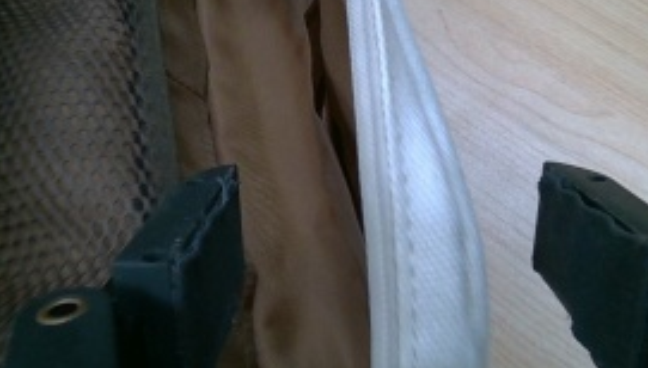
Prompt: At what distance from the camera does the open pouch at pixel x=202, y=115 appear, in centimeters?
Response: 19.8 centimeters

Prompt: At what distance from the camera does the surface at x=553, y=307 appear, in centimeters?
Response: 16.0 centimeters

Prompt: At what distance from the camera does the surface at x=295, y=103 appear, in centimeters?
Response: 19.2 centimeters

